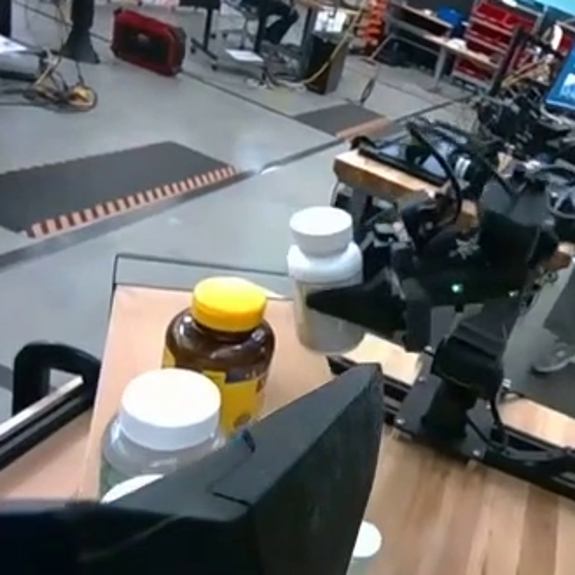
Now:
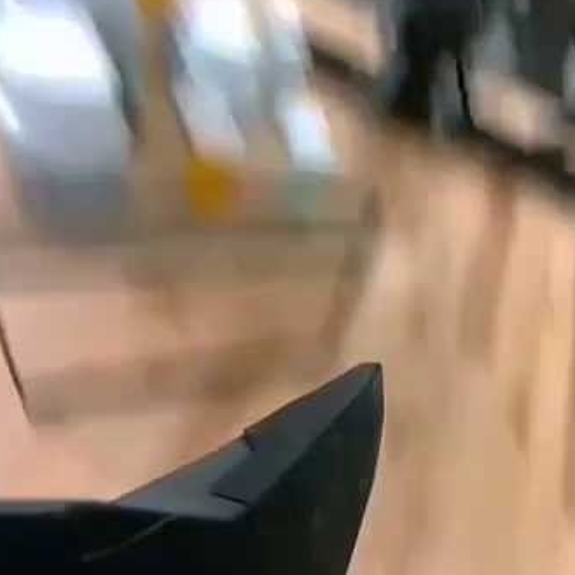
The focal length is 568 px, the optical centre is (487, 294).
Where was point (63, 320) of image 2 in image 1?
out of view
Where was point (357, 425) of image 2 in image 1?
on the gripper
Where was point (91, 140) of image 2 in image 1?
hidden
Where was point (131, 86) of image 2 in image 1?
hidden
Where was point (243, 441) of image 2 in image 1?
on the gripper
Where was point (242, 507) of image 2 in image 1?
on the gripper
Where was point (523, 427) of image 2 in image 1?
out of view
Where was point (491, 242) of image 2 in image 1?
[534, 553]
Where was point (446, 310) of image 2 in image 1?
out of view
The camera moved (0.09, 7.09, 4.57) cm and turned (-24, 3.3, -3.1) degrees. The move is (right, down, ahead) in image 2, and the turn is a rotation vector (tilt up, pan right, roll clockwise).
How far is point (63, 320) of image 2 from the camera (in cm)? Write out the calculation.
Same point in image 1: out of view, so can't triangulate
Estimated depth: about 41.1 cm
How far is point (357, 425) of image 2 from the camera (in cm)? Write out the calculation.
Same point in image 1: it moves with the camera, so can't triangulate
Estimated depth: about 8.7 cm
